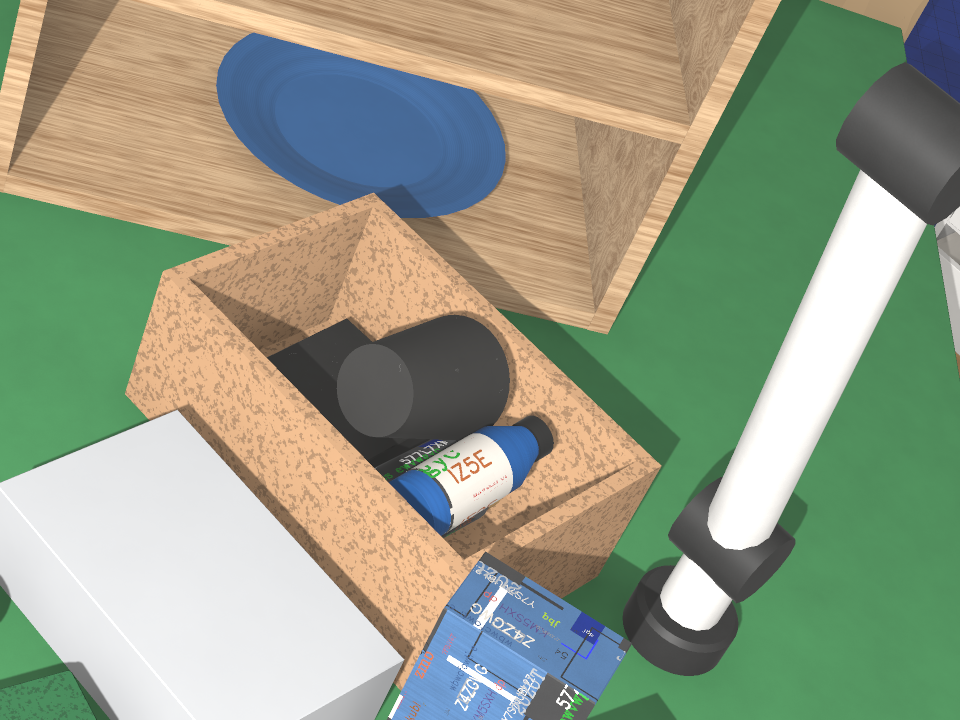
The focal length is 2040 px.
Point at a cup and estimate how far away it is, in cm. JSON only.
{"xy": [426, 381], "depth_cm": 132.5}
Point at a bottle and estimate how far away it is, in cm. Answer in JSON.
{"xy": [474, 472], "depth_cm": 133.8}
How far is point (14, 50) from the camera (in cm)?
145.6
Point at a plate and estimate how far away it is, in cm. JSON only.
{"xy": [360, 128], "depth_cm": 171.3}
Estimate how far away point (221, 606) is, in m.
1.239
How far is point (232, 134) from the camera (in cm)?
165.7
